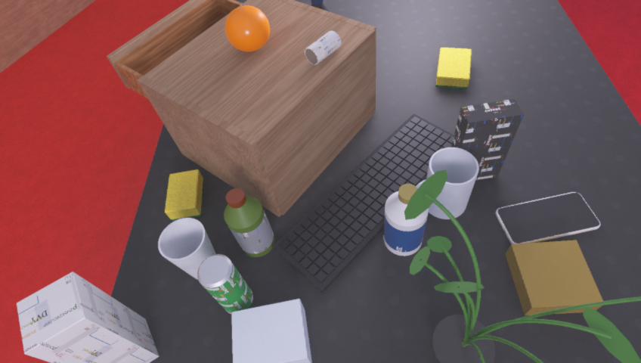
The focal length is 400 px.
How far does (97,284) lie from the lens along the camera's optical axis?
1655 millimetres

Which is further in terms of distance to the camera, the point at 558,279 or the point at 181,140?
the point at 181,140

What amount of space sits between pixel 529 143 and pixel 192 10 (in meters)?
0.80

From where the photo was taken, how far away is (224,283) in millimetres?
581

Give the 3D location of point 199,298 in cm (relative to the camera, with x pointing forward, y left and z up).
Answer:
(70.6, 21.4, -20.8)

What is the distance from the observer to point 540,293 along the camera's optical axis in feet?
2.00

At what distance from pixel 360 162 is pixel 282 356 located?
0.42m

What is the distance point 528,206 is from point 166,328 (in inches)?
26.83

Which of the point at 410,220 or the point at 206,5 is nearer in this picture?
the point at 410,220

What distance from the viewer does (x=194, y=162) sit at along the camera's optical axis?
0.90 m

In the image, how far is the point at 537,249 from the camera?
65.0 cm

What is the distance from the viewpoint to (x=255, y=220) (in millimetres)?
657

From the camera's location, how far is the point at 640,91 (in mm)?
1944

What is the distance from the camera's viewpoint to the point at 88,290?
541 mm

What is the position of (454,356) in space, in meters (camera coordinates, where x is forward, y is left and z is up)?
(0.539, -0.182, -0.237)

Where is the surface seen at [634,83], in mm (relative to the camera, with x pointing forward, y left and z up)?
(1977, -1563, 487)

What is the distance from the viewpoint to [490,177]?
30.87 inches

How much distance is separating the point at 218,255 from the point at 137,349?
0.19 metres

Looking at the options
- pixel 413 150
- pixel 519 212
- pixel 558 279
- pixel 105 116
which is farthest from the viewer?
pixel 105 116

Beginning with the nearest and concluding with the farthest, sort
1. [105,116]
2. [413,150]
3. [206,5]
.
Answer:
[413,150], [206,5], [105,116]

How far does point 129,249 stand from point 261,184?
306mm

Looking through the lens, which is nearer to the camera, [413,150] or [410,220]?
[410,220]

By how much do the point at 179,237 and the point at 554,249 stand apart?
0.63m
